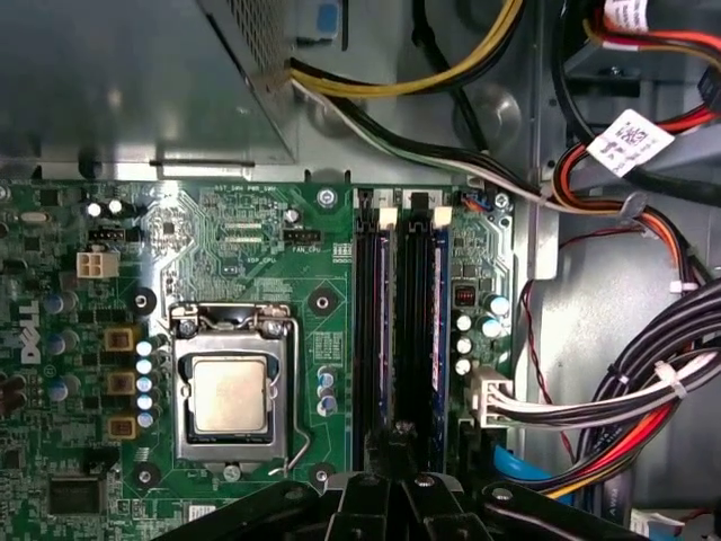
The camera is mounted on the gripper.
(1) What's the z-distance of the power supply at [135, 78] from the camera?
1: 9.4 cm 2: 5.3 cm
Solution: 1
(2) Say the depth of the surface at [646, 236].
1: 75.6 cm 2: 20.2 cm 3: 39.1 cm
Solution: 2
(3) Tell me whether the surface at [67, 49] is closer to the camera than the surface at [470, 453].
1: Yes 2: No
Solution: 1
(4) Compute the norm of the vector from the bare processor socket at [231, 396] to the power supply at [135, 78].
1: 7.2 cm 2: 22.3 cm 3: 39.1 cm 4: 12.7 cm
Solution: 4
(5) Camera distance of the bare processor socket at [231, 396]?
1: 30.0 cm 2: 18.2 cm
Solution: 2
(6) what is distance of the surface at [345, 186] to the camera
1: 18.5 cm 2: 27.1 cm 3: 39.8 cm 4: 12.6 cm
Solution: 1
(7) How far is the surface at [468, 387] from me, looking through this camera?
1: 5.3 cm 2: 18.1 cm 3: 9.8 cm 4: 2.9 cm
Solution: 2
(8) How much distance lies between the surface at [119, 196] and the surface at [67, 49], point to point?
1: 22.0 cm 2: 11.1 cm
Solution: 2
